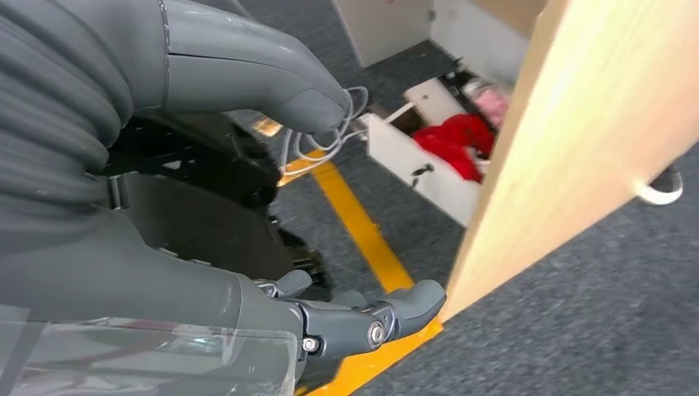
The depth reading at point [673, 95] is 359mm.
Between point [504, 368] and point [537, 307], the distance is 131mm.
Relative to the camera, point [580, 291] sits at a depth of 660mm.
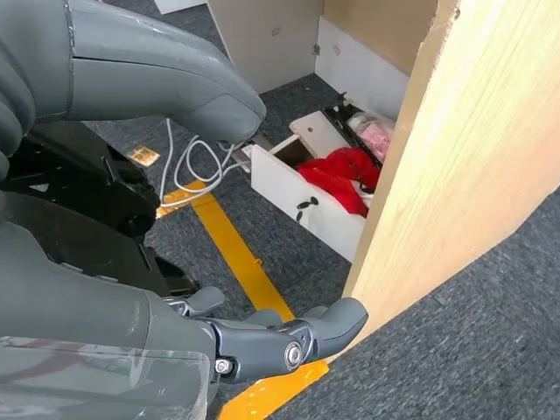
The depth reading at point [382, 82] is 939mm.
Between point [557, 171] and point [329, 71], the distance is 641mm.
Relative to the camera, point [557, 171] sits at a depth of 617mm.
